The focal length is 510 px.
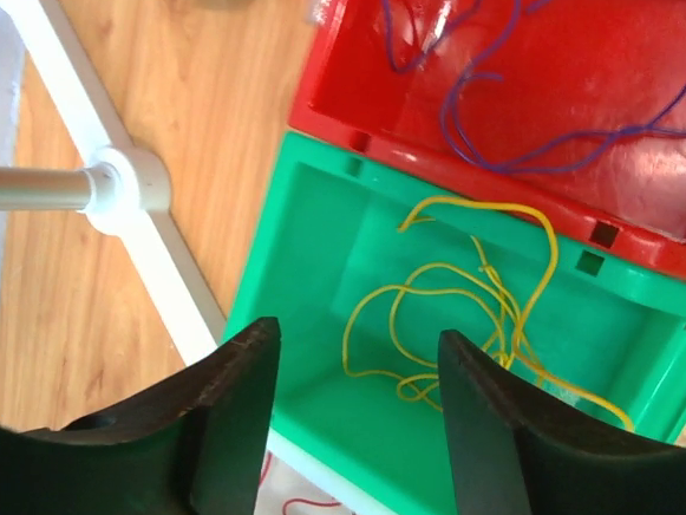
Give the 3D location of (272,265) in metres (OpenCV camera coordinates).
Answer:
(-0.030, 0.003, 0.218)

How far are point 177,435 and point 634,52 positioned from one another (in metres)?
0.228

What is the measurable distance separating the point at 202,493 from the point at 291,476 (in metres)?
0.244

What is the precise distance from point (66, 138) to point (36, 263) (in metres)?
0.108

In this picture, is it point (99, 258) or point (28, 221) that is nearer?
point (99, 258)

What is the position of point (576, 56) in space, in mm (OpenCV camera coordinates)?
(102, -88, 220)

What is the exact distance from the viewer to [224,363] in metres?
0.107

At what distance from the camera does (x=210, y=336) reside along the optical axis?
0.312m

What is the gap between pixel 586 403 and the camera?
220 millimetres

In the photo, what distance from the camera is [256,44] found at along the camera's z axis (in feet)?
0.995

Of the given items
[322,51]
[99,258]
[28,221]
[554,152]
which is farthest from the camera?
[28,221]

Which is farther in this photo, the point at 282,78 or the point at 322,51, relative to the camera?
the point at 282,78

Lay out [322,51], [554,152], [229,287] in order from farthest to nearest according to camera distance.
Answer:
[229,287]
[554,152]
[322,51]

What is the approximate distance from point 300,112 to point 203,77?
154 millimetres

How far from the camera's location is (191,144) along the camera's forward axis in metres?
0.332

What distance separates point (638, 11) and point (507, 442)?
0.682 ft

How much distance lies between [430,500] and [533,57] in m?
0.194

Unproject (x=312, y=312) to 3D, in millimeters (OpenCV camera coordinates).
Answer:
(-16, 29, 267)

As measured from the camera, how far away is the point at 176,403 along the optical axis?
0.279 feet

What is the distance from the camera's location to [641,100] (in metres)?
0.209

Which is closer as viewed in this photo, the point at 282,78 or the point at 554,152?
the point at 554,152

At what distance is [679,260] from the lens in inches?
5.90

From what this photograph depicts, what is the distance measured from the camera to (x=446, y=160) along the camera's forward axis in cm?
17.5
